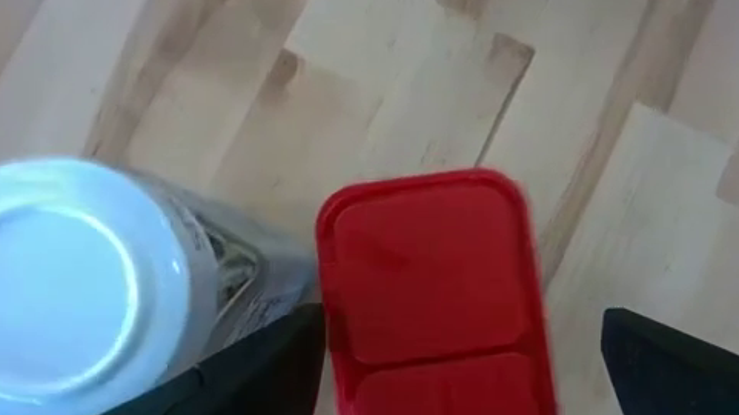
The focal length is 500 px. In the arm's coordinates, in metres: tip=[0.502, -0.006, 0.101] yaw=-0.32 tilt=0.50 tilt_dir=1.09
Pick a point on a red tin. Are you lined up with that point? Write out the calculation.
Red tin: pixel (437, 320)
Where the gripper would land: (466, 327)
Error right in the picture ~ -0.007 m
Error up in the picture ~ 0.002 m
Picture right, in the arm's axes = (cos(yaw), sin(yaw)) = (cos(-0.32), sin(-0.32)) = (0.949, -0.315)
Picture up, in the arm's axes = (-sin(yaw), cos(yaw)) = (0.315, 0.949)
Move = error right * picture right + error up * picture up = -0.007 * (0.949, -0.315) + 0.002 * (0.315, 0.949) = (-0.006, 0.004) m
New position = tip + move = (0.502, -0.006) + (-0.006, 0.004) = (0.496, -0.002) m
Length of the move = sqrt((-0.006)**2 + 0.004**2) = 0.007 m
Lined up (within 0.02 m)? 0.007 < 0.02, so yes
